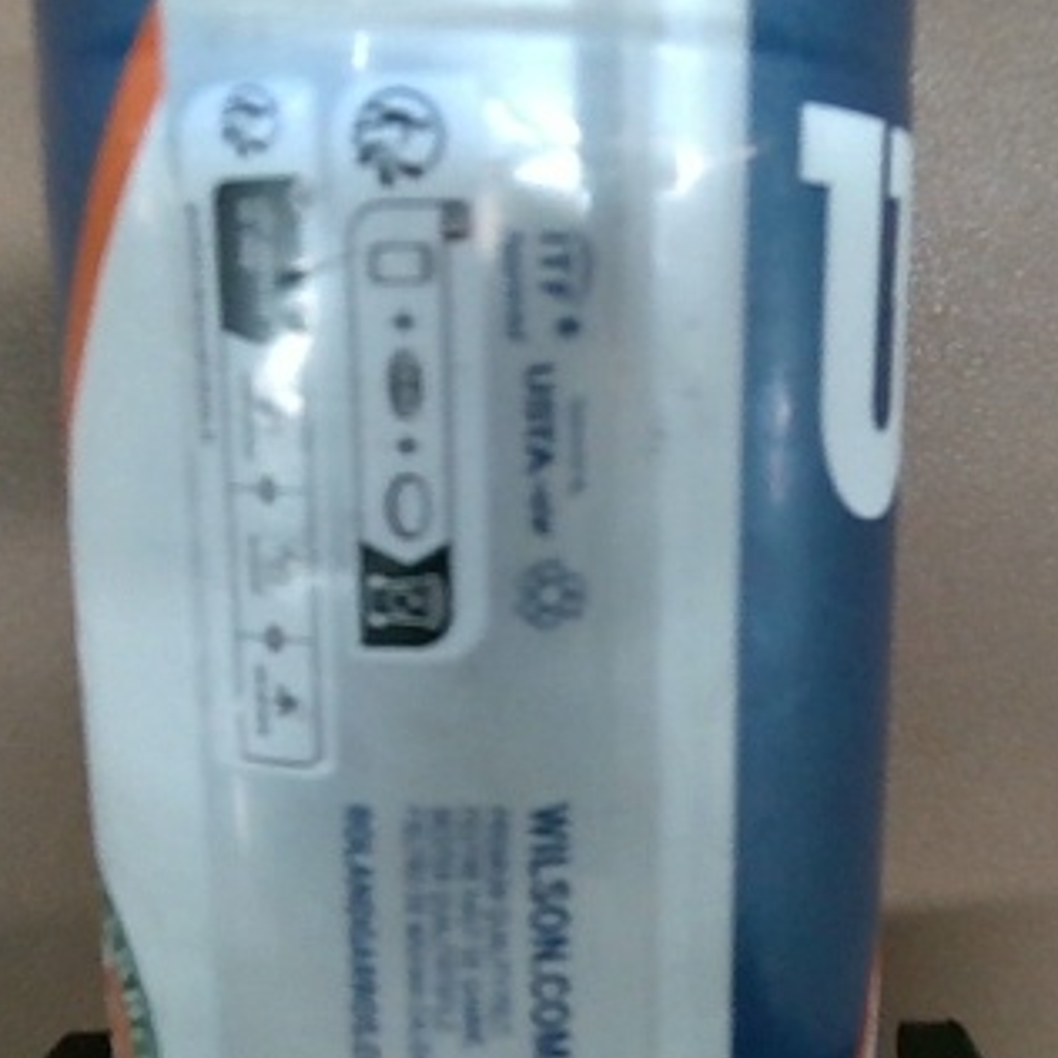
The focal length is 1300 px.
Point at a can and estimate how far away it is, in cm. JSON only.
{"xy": [480, 162], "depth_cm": 8.5}
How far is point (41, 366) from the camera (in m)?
0.156
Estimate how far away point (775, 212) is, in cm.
9.1
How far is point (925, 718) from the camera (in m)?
0.167
